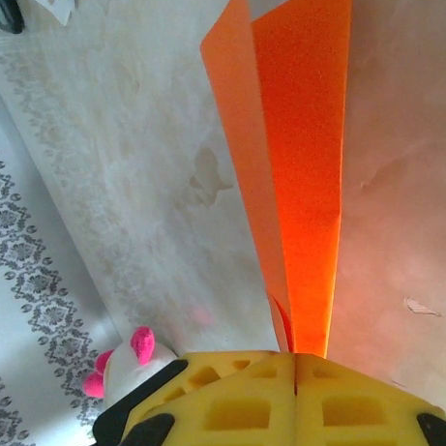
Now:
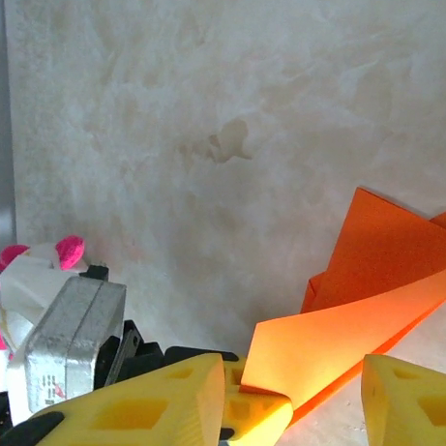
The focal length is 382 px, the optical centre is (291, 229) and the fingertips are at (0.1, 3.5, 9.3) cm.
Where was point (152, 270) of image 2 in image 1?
[214, 337]
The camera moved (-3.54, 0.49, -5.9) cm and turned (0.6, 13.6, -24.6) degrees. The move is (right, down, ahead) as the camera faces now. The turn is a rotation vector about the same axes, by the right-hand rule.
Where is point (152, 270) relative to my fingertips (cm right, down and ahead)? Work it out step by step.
Match in image 1: (214, 337)
Lens distortion: small
With the camera's turn undone = (214, 337) rotated by (-0.6, -13.6, 24.6) degrees = (71, 285)
Shift in x = 71 - 152 = -81 px
Pixels from centre = 71 - 291 = -220 px
Depth = (focal length · move right - pixels from centre · move ahead) / shift = (382 · (-3.54) - (-220) · (-5.9)) / (-81) = (-1352.28 - 1298) / (-81) = -2650.28 / (-81) = 32.7 cm
Right of the camera = (x - centre x) · depth / focal length = (152 - 291) · 32.7 / 382 = -11.9 cm
Down from the camera = (y - centre y) · depth / focal length = (270 - 229) · 32.7 / 382 = 3.5 cm
Offset = (right, down, depth) - fingertips = (-11.9, 3.5, 32.7) - (0.1, 3.5, 9.3) = (-12.0, 0.0, 23.4) cm
Between the fingers? no
